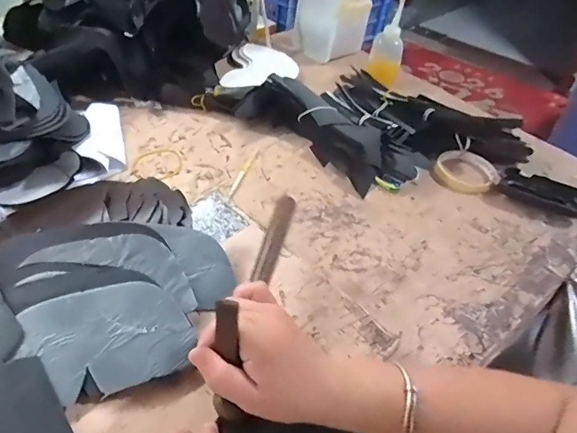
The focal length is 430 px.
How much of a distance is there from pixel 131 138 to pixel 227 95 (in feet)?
0.602

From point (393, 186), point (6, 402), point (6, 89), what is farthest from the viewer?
point (393, 186)

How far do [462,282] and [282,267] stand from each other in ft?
0.706

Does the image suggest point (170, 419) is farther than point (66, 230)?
No

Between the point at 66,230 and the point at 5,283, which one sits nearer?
the point at 5,283

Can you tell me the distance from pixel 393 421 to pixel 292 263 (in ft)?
0.672

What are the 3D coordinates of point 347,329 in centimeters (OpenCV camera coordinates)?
(5.8, 11.4, 45.7)

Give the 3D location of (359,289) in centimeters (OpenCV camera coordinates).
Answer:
(8.1, 8.3, 51.8)

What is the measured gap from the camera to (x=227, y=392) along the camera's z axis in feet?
1.032

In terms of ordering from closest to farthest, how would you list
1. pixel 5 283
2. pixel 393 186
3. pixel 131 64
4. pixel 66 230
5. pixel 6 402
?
pixel 6 402 < pixel 5 283 < pixel 66 230 < pixel 393 186 < pixel 131 64

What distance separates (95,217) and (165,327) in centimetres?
16.0

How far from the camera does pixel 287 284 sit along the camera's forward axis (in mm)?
489

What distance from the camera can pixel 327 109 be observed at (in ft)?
2.311

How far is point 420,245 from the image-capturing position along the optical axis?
1.891 feet

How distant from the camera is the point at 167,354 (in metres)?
0.394

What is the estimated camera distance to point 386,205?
2.019 feet

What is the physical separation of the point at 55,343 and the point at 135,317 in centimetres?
7.4

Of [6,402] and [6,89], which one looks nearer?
[6,402]

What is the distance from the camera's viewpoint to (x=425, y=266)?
0.554m

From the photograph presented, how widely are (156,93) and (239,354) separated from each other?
578mm

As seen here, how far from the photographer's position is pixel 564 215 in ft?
2.058

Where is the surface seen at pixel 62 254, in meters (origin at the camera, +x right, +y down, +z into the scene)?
(-0.240, 0.040, 0.436)

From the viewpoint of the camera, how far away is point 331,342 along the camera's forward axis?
1.457ft
